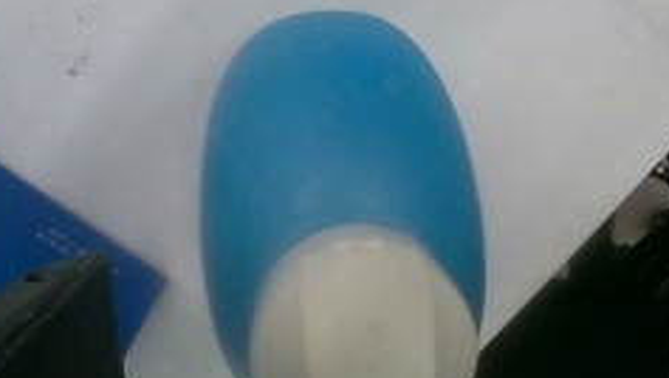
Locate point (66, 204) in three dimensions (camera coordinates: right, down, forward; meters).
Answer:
(-0.112, 0.007, 0.256)

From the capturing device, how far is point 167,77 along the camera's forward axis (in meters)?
0.248

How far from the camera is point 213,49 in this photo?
24.8 centimetres

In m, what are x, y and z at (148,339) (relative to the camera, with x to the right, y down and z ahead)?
(-0.084, 0.068, 0.273)

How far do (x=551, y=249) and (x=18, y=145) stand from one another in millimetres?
234

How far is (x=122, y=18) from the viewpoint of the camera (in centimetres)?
24.2

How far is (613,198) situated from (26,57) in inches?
10.02

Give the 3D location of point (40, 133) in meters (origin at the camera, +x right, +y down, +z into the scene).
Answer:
(-0.118, -0.022, 0.249)

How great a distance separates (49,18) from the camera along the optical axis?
0.787 ft

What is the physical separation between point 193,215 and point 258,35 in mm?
81

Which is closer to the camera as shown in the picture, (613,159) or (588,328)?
(613,159)

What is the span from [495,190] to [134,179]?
0.155 metres

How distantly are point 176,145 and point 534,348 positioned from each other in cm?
33.6

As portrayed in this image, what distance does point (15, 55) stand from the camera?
0.793 feet

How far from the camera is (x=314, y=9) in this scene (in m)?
0.247

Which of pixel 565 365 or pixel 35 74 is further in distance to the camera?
pixel 565 365

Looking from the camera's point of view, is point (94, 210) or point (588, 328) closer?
point (94, 210)

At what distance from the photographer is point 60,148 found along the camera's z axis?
25.1 centimetres

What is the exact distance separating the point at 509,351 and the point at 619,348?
0.268 ft

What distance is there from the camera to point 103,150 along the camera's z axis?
253 millimetres

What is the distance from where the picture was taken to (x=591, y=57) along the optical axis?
26.1 centimetres
